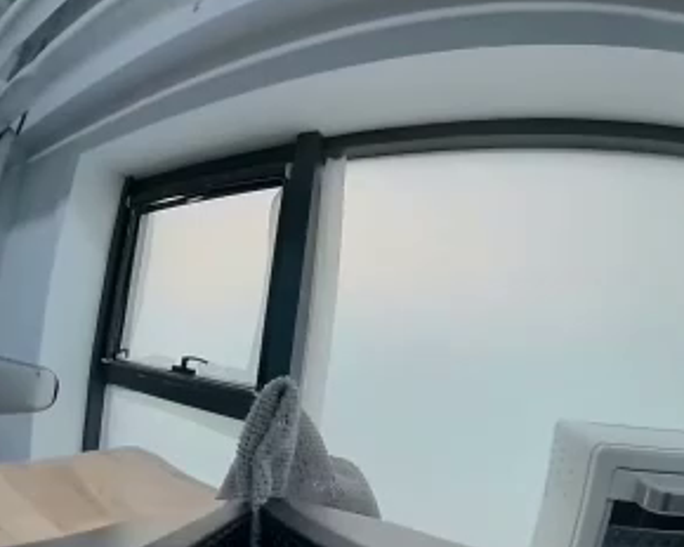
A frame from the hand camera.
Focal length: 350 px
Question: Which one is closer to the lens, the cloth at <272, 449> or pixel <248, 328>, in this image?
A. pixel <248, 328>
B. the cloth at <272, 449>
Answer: B

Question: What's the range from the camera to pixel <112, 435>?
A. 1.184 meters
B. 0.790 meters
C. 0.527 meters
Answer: A

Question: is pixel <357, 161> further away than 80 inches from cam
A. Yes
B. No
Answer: B

